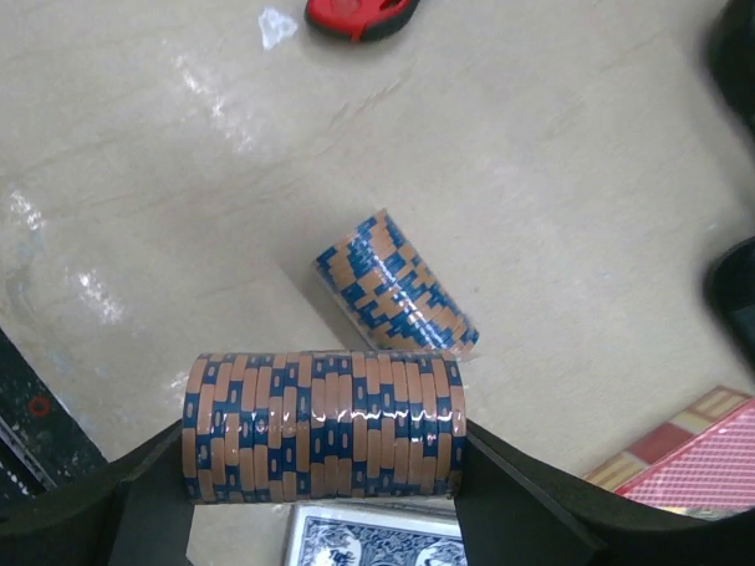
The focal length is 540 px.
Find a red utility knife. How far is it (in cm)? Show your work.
Position in the image: (358, 14)
Opposite edges: (306, 14), (412, 14)
Span in the image = 412 − 306 = 106 px
Actual span ≈ 4.4 cm
Distance from the camera = focal length × actual span ÷ span in the image = 540 × 4.4 ÷ 106 = 22.4 cm
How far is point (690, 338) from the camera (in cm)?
26.0
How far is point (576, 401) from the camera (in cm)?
25.9
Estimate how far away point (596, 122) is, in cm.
24.9
